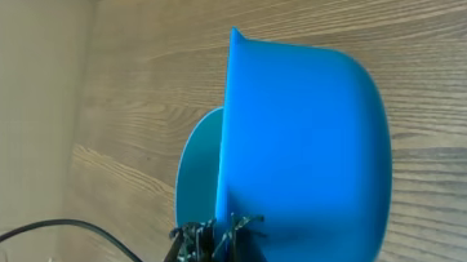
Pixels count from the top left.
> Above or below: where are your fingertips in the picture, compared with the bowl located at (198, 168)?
below
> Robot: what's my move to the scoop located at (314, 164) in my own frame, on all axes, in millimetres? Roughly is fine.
21 mm to the right, 14 mm up, 11 mm forward
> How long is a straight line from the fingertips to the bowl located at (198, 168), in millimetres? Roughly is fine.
~349 mm
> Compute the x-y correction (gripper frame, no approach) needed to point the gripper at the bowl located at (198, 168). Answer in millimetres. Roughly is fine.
31 mm to the left, 185 mm down
